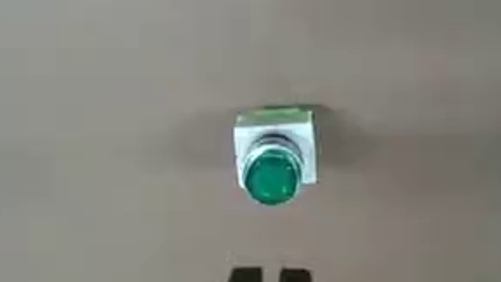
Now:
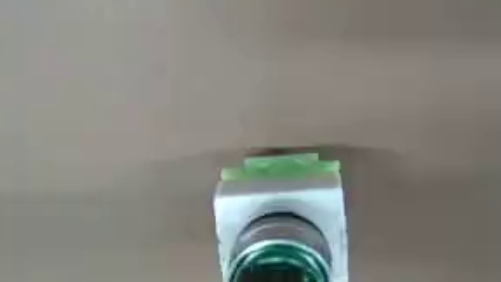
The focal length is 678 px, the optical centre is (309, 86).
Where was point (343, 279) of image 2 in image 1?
[312, 179]
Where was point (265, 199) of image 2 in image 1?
[265, 128]
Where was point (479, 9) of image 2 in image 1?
[402, 15]
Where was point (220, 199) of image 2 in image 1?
[237, 129]
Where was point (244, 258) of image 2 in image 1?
[250, 158]
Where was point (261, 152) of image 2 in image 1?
[266, 107]
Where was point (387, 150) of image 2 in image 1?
[344, 107]
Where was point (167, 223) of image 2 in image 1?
[201, 156]
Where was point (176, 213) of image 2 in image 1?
[207, 149]
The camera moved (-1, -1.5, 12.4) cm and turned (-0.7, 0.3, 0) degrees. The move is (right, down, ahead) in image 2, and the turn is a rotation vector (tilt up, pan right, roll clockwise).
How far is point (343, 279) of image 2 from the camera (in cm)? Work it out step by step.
Match in image 1: (312, 179)
Lens distortion: small
Corrected for the turn = (312, 179) rotated by (0.7, -0.3, 0) degrees = (308, 171)
Disparity in y = 171 − 279 = -108 px
Pixels from centre = 171 − 86 = 85 px
Depth = (focal length × move down − pixels from centre × move ahead) ÷ disparity = (678 × (-1.5) − 85 × 12.4) ÷ (-108) = (-1017 − 1054) ÷ (-108) = -2071 ÷ (-108) = 19.2 cm
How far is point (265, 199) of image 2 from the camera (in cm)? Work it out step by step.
Match in image 1: (265, 128)
Lens distortion: small
Corrected for the turn = (265, 128) rotated by (0.7, -0.3, 0) degrees = (261, 120)
Disparity in y = 120 − 199 = -79 px
Pixels from centre = 120 − 86 = 34 px
Depth = (focal length × move down − pixels from centre × move ahead) ÷ disparity = (678 × (-1.5) − 34 × 12.4) ÷ (-79) = (-1017 − 421.6) ÷ (-79) = -1438.6 ÷ (-79) = 18.2 cm
